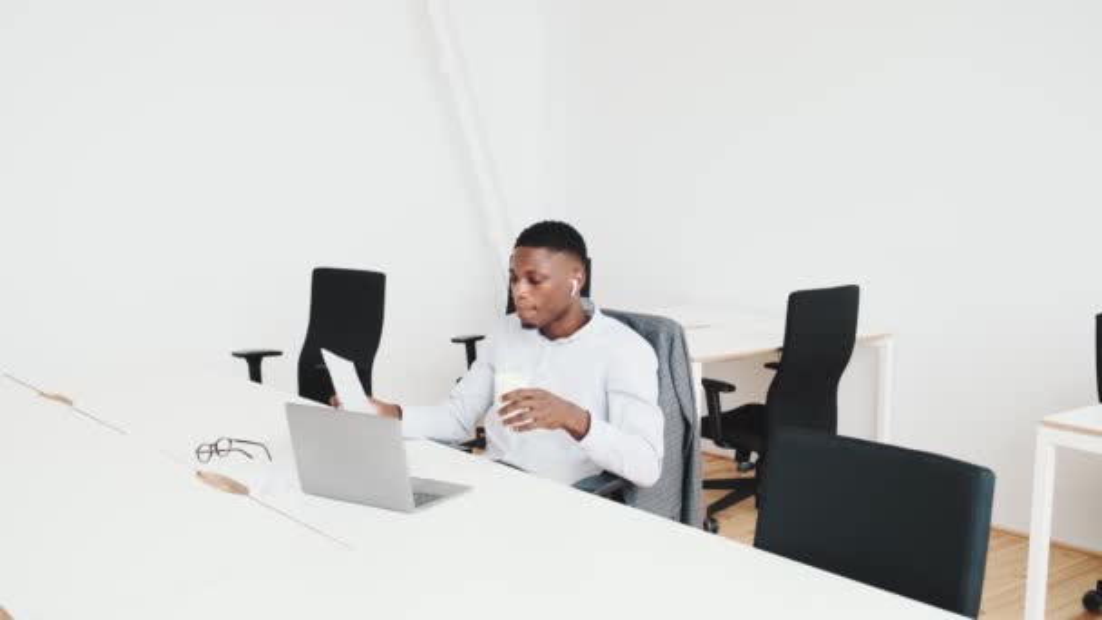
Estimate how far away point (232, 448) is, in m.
2.230
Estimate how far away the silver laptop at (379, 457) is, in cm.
174.5
